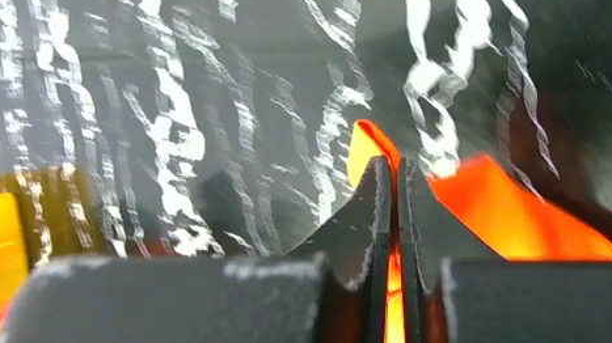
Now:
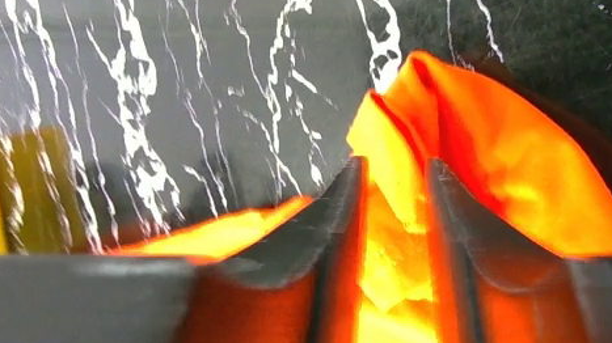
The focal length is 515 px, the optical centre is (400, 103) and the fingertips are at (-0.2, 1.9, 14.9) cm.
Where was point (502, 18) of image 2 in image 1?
[560, 142]
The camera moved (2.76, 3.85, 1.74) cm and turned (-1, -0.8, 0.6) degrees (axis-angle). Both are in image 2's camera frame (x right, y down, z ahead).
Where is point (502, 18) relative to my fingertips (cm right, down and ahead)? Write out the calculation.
Same point in image 1: (560, 142)
Lens distortion: small
Corrected for the turn = (560, 142) rotated by (1, 0.8, -0.6) degrees = (568, 131)
Disparity in y = 131 − 18 = 113 px
Pixels from centre = 131 − 103 = 28 px
Depth = (focal length × move down − pixels from centre × move ahead) / disparity = (515 × 3.85 − 28 × 1.74) / 113 = (1982.75 − 48.72) / 113 = 1934.03 / 113 = 17.1 cm
Right of the camera = (x − centre x) × depth / focal length = (502 − 400) × 17.1 / 515 = 3.4 cm
Down from the camera = (y − centre y) × depth / focal length = (18 − 103) × 17.1 / 515 = -2.8 cm
From the fingertips = (right, down, depth) − fingertips = (3.4, -2.8, 17.1) − (-0.2, 1.9, 14.9) = (3.6, -4.7, 2.2) cm
Would closing now pinch that exact spot? no
